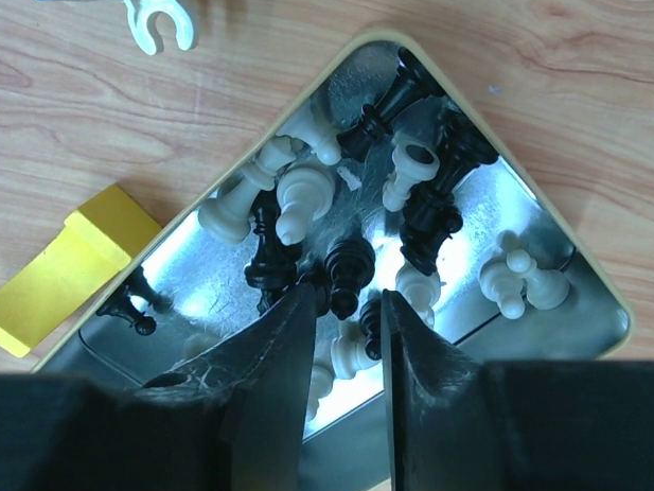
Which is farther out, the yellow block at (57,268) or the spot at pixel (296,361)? the yellow block at (57,268)
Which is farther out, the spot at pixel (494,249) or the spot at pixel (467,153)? the spot at pixel (494,249)
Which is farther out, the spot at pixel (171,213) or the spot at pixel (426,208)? the spot at pixel (171,213)
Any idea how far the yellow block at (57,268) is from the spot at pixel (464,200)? 15.8 cm
